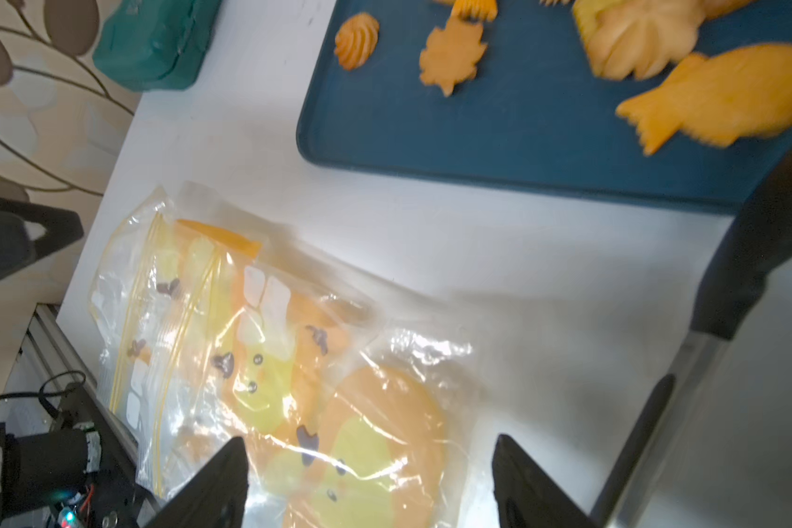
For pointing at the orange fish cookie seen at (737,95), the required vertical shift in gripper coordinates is up.
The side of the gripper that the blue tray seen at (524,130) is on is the right.
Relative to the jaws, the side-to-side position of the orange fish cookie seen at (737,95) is 16.0 cm to the right.
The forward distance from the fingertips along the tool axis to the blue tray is 13.9 cm.
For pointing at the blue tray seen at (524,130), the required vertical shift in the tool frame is up.
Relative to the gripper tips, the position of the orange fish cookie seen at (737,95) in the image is higher.
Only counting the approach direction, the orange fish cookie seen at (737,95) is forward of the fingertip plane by 9.3 cm.
